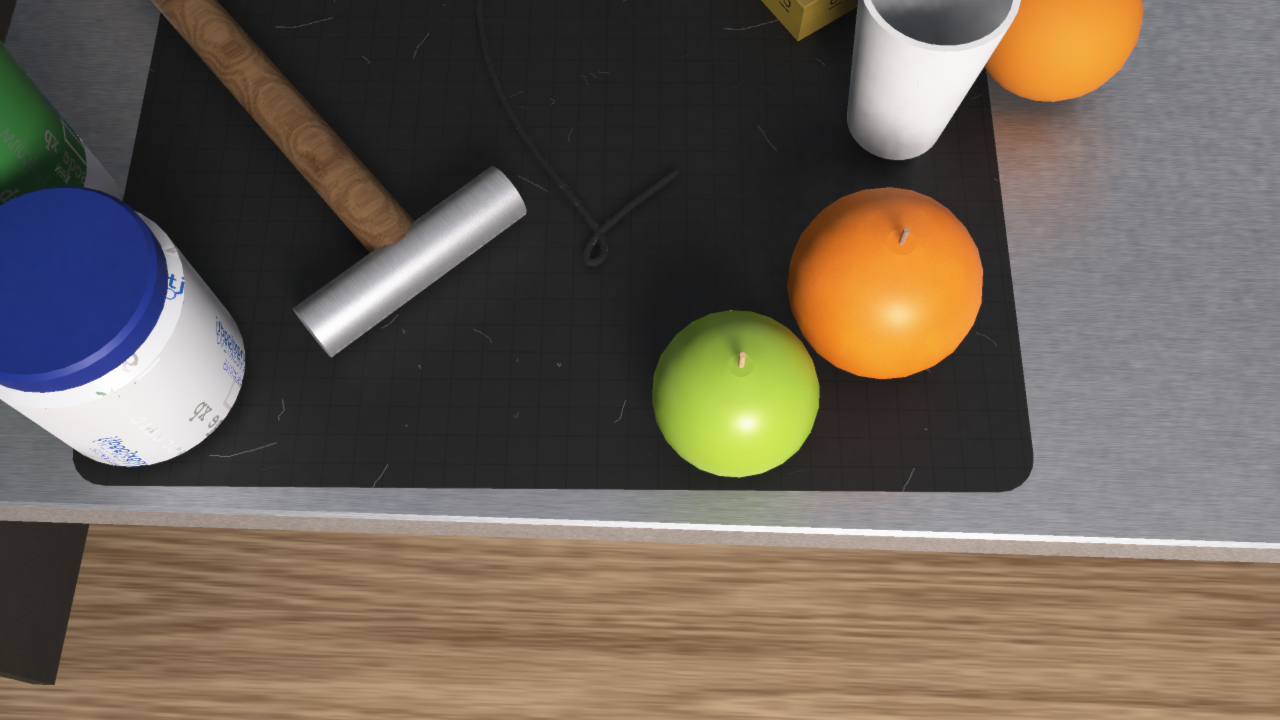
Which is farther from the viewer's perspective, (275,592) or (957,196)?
(275,592)

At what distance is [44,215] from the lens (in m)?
0.44

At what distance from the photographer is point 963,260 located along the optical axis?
1.528 feet

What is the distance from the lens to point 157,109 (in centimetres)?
57.4

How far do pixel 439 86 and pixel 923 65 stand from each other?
238 mm

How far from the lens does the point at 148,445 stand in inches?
18.95

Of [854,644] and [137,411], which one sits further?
[854,644]

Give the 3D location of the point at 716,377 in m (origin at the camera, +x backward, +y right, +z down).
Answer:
(-0.453, 0.030, 0.007)

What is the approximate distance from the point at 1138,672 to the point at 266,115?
3.079 ft

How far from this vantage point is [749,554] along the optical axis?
1.14 meters

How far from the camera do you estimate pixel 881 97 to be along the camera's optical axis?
1.690 ft

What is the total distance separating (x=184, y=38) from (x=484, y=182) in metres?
0.18

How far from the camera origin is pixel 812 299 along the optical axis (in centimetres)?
47.4

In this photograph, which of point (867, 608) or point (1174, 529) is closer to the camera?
point (1174, 529)

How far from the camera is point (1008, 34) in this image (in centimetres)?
52.8

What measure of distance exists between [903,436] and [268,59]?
0.35 metres

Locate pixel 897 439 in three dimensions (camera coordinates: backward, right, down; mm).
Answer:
(-508, 112, 35)
